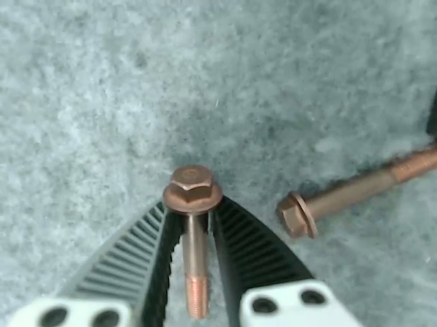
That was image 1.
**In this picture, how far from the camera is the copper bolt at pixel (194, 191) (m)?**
0.108

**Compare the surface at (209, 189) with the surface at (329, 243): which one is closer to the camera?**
surface at (209, 189)

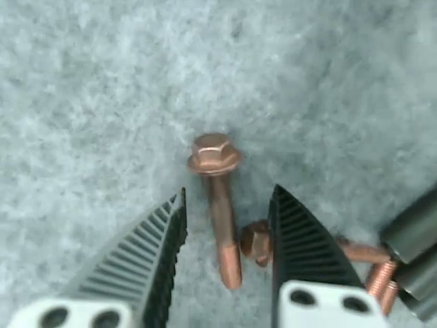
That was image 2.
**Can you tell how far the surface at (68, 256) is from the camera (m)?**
0.140

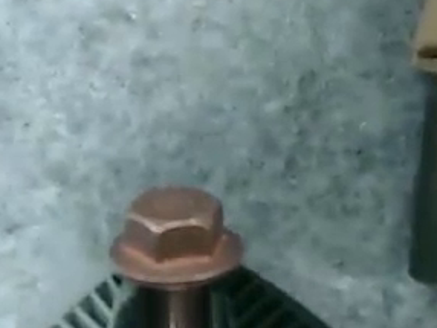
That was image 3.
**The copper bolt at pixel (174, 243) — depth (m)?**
0.109

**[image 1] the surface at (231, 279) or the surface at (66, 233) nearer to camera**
surface at (231, 279)

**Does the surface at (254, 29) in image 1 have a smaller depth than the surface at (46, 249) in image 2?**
Yes

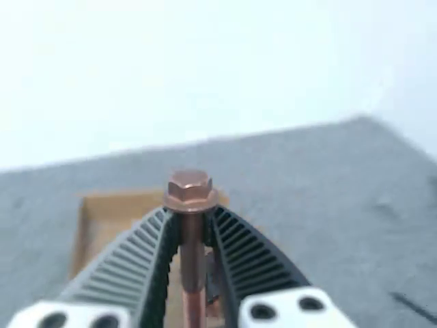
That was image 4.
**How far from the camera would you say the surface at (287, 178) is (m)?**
0.441

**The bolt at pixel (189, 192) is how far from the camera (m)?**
0.115

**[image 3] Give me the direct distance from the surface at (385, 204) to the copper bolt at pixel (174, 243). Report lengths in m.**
0.048

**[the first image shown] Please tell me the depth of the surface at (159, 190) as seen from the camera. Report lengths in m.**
0.131

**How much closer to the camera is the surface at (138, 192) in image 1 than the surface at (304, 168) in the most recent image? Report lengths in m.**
0.332

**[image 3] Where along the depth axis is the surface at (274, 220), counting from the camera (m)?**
0.136

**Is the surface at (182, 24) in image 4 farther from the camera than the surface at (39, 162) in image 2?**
Yes

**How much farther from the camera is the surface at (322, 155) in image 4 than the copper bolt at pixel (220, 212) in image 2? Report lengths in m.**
0.360

